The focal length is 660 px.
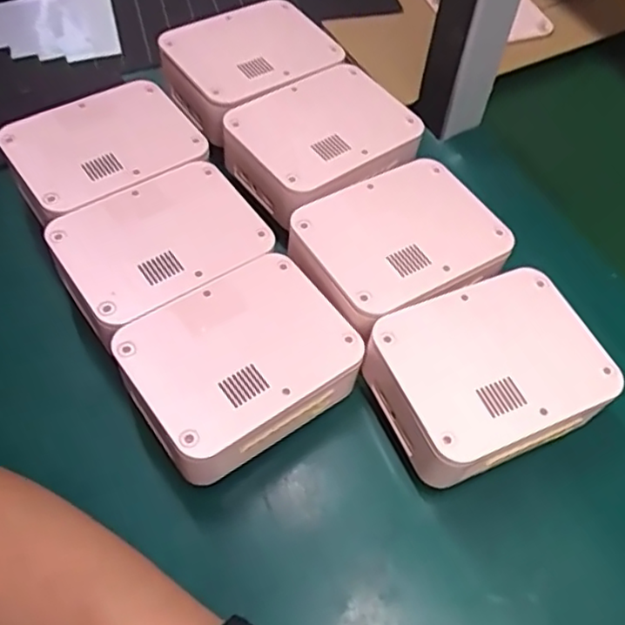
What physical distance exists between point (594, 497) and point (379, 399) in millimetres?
151

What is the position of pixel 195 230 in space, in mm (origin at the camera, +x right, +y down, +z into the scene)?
(-77, -54, 433)

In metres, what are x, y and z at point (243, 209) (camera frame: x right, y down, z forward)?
(-0.047, -0.071, 0.449)

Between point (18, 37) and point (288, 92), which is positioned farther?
point (18, 37)

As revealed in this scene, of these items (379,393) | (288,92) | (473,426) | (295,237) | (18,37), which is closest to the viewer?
(473,426)

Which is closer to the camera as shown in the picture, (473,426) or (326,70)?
(473,426)

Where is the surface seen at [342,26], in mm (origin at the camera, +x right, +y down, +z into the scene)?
(28, -271, 618)

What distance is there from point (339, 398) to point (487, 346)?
96mm

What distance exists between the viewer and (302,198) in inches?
17.43

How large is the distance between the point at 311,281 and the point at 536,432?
16.5 cm

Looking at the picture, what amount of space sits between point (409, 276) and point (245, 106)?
18.8cm

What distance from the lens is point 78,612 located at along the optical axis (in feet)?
0.989

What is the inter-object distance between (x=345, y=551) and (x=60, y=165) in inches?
12.83

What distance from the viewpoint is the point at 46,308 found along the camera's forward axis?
497 millimetres

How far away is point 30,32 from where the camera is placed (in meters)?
0.640

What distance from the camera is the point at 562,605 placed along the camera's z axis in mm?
403

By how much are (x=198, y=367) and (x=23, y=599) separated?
141 mm

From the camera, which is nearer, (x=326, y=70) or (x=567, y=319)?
(x=567, y=319)

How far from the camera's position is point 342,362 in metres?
0.387

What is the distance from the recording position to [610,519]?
16.22 inches

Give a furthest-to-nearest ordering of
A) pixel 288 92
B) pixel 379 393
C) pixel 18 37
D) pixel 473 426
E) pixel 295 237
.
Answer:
1. pixel 18 37
2. pixel 288 92
3. pixel 295 237
4. pixel 379 393
5. pixel 473 426

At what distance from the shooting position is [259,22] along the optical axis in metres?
0.563

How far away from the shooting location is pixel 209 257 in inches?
16.55
